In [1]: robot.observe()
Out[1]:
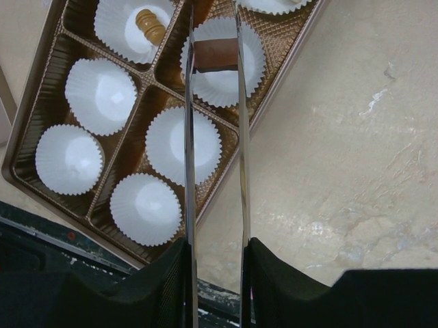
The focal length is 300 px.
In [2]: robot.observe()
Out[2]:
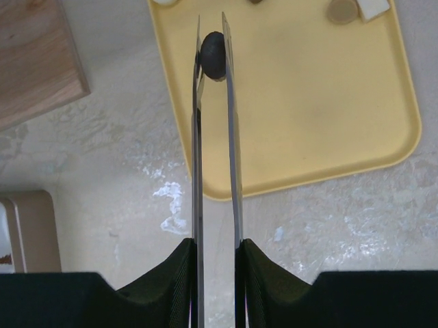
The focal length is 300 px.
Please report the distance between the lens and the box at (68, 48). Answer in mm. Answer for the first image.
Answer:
280 mm
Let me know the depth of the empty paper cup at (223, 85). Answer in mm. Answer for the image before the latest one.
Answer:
276 mm
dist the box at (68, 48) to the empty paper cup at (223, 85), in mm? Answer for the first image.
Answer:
150 mm
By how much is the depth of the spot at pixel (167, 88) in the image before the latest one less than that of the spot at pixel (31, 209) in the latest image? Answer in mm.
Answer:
77 mm
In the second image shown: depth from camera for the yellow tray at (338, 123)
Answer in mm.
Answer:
283 mm
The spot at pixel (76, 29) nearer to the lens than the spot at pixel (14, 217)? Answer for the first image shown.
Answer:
Yes
